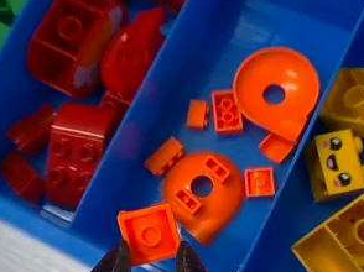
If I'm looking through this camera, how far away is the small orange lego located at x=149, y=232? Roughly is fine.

6 inches from the camera.

